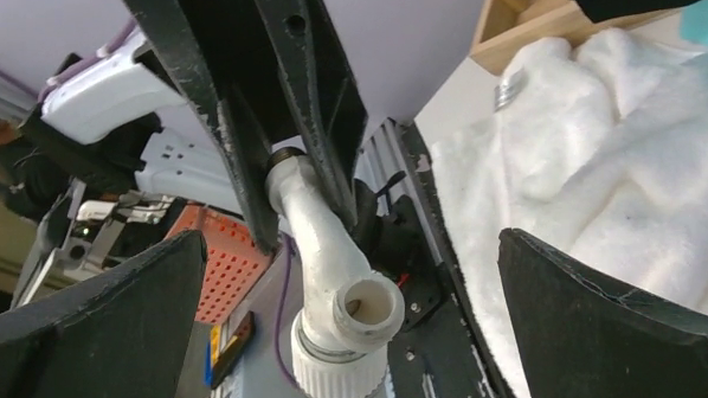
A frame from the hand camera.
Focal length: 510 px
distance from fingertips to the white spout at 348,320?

2.3 centimeters

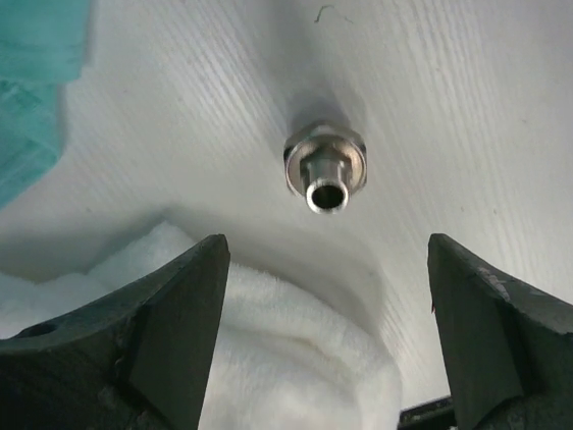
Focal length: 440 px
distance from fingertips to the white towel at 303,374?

11.4 centimeters

